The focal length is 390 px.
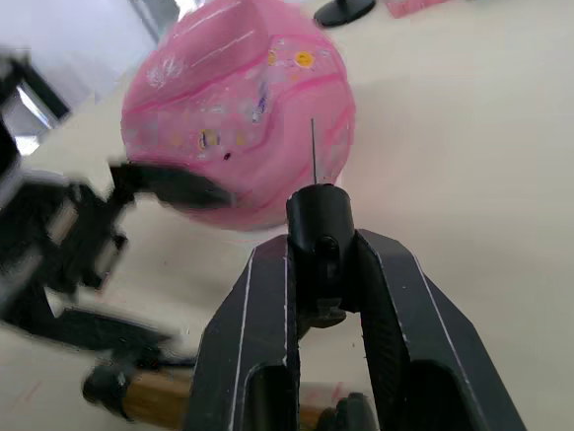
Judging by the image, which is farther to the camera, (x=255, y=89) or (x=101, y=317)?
(x=255, y=89)

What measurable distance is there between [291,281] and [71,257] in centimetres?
15.1

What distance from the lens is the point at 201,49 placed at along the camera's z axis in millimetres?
266

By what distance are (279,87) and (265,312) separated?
201 millimetres

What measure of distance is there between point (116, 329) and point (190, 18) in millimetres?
224

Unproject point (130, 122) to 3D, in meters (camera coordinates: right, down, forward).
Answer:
(-0.120, -0.071, 0.298)

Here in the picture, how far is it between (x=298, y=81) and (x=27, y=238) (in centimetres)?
17.2

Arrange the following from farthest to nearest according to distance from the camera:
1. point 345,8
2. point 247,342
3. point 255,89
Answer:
point 345,8, point 255,89, point 247,342

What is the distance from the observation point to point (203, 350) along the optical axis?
0.061 metres

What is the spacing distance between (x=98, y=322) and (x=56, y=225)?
1.95 inches

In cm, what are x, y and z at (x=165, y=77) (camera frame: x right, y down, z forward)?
(-8.8, -9.9, 27.9)

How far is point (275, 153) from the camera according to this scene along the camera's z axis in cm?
24.2

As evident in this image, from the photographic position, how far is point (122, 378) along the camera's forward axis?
0.775 ft

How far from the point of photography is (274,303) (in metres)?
0.067

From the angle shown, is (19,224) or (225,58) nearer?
(19,224)

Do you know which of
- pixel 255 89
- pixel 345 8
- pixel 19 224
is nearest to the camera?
pixel 19 224

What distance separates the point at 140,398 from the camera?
22.8 centimetres

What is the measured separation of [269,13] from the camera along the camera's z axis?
0.255m

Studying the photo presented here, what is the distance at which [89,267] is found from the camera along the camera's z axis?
0.192 metres

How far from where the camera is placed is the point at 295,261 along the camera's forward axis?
9.3 centimetres

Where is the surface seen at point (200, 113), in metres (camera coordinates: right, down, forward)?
(-0.059, -0.069, 0.266)

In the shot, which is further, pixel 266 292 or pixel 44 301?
pixel 44 301
